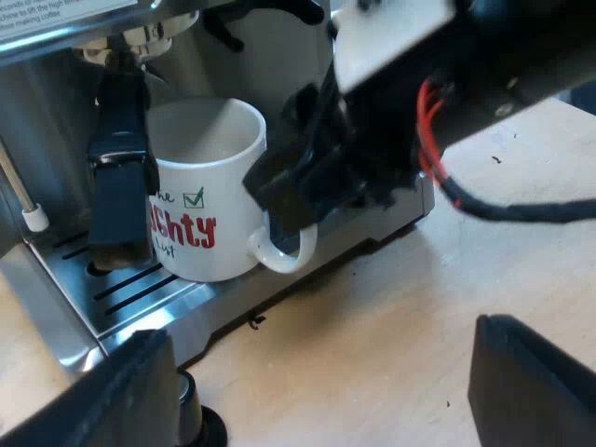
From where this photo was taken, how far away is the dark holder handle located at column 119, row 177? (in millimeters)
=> 225 mm
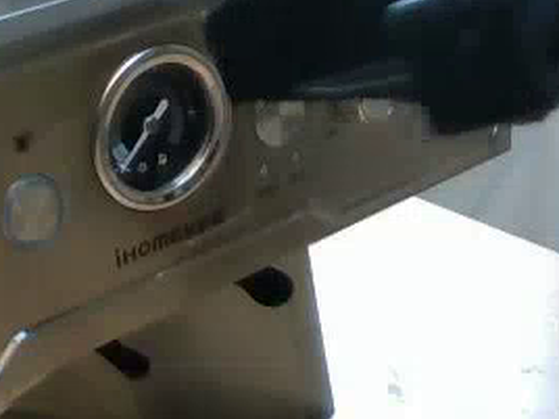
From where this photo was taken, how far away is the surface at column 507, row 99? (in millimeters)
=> 176 mm
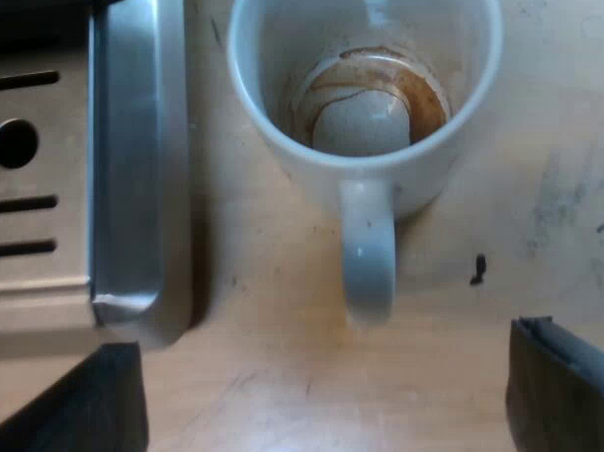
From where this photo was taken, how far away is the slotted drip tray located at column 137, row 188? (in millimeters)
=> 222 mm
